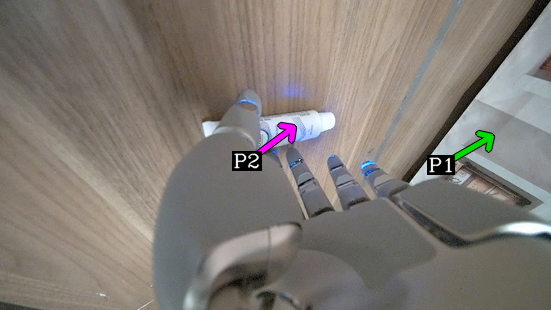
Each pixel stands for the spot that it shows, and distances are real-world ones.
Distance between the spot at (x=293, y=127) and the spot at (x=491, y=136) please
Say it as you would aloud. forty-four centimetres
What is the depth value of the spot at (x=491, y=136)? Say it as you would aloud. thirty-six centimetres
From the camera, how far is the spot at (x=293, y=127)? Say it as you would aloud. sixteen centimetres
